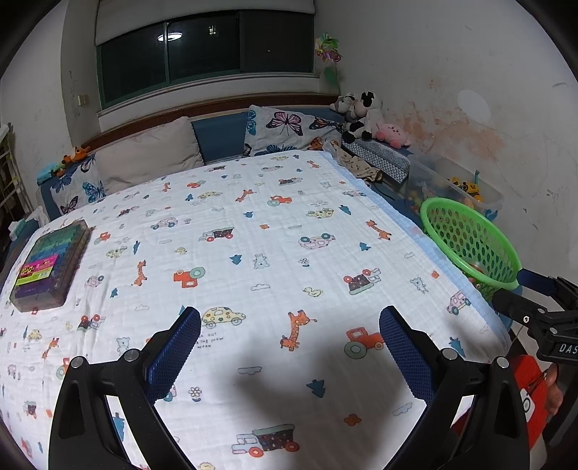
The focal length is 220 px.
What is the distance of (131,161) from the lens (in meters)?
0.880

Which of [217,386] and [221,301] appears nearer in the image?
[217,386]

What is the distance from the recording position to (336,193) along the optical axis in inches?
16.97

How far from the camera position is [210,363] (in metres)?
0.188

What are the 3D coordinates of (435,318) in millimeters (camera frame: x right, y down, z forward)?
(178, 87, 217)

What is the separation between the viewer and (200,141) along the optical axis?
110.5 centimetres

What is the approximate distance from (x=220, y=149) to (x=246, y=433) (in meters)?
1.297

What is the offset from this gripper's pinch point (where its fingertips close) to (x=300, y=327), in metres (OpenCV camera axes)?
(0.012, 0.049, 0.091)

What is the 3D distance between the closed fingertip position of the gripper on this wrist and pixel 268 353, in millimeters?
100

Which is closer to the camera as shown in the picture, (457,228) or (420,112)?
(457,228)

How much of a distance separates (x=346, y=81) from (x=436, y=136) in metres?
0.924

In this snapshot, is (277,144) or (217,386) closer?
(217,386)

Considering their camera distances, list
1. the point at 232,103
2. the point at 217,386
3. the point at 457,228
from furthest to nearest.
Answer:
1. the point at 232,103
2. the point at 457,228
3. the point at 217,386

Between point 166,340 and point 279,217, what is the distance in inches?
12.09

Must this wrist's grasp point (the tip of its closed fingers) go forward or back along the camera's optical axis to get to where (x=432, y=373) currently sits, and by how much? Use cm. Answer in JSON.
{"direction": "back", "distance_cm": 7.5}

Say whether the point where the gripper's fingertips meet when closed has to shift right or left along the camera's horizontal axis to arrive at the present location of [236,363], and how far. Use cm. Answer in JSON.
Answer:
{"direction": "left", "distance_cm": 5.0}

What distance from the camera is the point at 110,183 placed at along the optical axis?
87.3 cm

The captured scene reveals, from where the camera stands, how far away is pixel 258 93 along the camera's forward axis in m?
1.571

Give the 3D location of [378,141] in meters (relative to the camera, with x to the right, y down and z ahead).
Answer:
(0.537, -0.625, 1.147)

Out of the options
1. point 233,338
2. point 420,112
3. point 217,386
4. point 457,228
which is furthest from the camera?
point 420,112

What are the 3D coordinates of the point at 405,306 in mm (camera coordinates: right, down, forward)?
(141, 72, 235)

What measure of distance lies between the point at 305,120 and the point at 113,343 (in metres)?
1.336

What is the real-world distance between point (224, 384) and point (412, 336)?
0.566 feet

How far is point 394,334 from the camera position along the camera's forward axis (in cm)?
8.9

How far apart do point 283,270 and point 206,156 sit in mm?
1132

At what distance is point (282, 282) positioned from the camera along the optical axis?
0.266m

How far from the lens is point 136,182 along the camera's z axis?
0.923m
